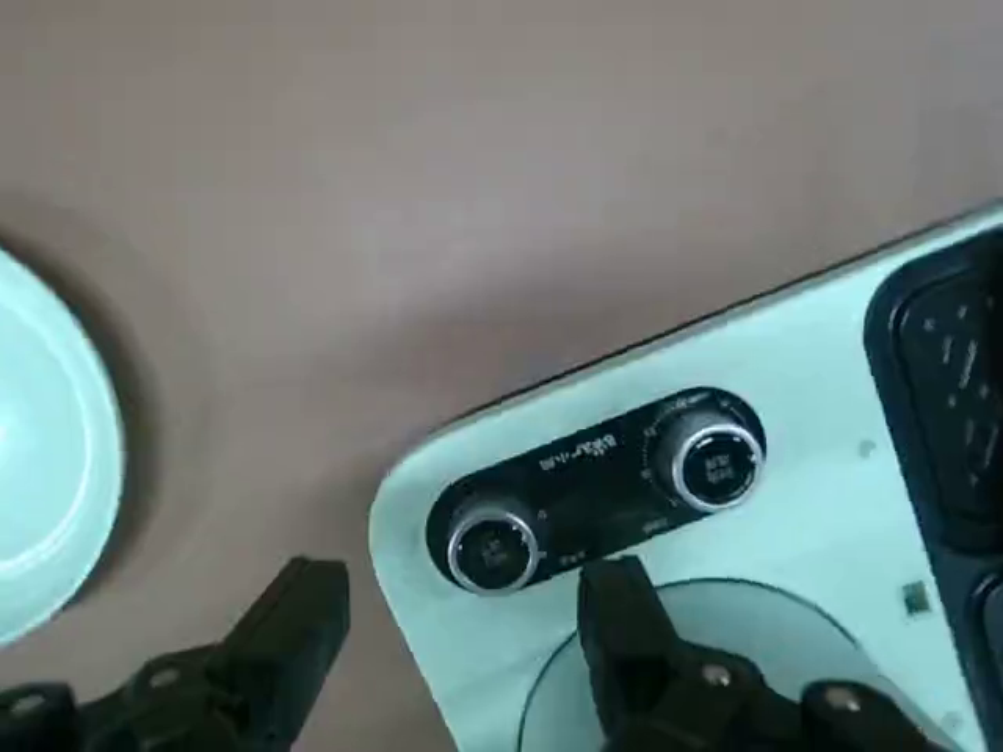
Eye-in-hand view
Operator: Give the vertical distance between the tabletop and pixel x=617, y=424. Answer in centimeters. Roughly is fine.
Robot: 5 cm
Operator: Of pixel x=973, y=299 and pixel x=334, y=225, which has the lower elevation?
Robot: Pixel x=334, y=225
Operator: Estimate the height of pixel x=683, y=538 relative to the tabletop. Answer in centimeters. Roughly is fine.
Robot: 5 cm
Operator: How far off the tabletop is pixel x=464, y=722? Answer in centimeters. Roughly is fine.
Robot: 5 cm
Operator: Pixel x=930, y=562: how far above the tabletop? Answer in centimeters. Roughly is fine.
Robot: 5 cm
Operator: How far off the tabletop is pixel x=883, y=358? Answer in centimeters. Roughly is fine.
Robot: 5 cm
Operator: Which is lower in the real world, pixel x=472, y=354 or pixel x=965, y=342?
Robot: Pixel x=472, y=354
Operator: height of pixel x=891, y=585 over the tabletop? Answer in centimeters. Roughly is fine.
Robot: 5 cm
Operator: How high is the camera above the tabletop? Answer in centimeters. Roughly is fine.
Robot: 27 cm
